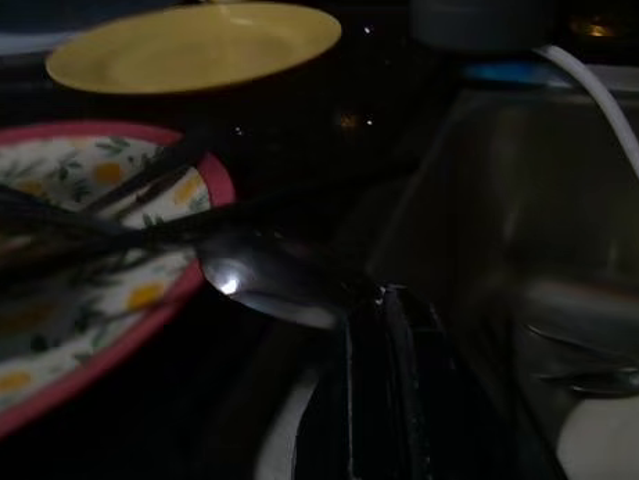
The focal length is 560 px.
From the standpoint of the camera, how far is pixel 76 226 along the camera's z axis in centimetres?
21.6

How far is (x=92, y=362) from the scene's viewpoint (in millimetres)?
152

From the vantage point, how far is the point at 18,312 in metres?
0.20

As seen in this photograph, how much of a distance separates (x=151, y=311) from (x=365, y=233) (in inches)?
4.27

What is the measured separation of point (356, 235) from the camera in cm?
24.6

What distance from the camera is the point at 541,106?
362mm

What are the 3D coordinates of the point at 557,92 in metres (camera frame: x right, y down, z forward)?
(0.158, -0.097, 0.360)

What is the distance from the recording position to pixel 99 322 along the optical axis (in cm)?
18.4

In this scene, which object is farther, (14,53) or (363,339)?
(14,53)

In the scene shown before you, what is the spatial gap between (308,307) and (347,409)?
6.5cm

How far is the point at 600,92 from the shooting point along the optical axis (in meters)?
0.35

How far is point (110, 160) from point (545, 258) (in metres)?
0.33

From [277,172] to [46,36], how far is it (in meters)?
0.34

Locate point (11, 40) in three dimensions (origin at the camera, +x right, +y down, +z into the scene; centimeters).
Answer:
(-27.5, -17.8, 50.5)

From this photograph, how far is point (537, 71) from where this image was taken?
36.4 centimetres

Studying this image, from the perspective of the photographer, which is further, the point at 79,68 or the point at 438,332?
the point at 79,68

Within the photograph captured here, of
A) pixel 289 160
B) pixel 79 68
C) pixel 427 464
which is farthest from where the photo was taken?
pixel 79 68
